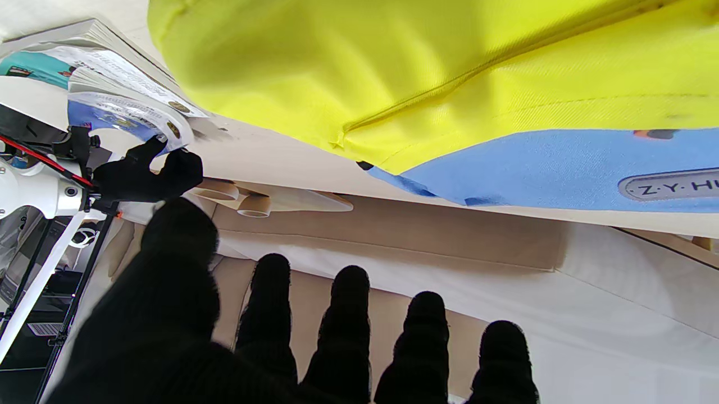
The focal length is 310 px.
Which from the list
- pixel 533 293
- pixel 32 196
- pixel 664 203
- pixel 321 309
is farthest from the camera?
pixel 321 309

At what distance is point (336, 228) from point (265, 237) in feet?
0.612

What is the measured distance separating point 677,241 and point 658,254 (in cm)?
3.1

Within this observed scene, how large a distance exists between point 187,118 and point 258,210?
1.122 feet

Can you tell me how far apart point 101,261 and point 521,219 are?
43.93 inches

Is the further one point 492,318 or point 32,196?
point 492,318

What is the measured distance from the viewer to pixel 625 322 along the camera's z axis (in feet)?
1.391

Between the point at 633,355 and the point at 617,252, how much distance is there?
0.142 m

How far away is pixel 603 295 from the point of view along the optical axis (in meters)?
0.436

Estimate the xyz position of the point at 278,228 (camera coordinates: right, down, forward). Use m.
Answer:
(-0.150, 0.047, 0.704)

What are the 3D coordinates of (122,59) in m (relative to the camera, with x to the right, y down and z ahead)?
(-0.229, -0.155, 0.315)

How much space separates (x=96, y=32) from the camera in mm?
286

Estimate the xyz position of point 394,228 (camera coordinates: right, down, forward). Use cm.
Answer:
(9.3, 3.8, 56.4)

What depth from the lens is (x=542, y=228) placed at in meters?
0.477

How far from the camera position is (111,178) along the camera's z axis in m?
0.413

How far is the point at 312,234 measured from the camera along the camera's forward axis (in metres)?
0.645

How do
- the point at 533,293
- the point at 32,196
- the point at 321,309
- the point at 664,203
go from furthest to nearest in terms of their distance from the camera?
the point at 321,309
the point at 533,293
the point at 32,196
the point at 664,203

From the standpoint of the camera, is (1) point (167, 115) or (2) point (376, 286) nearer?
(1) point (167, 115)

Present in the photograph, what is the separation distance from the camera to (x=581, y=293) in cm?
44.3

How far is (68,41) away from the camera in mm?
306

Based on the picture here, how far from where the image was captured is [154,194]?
17.02 inches

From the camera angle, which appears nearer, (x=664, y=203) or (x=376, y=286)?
(x=664, y=203)

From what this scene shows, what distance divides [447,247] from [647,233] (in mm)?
283
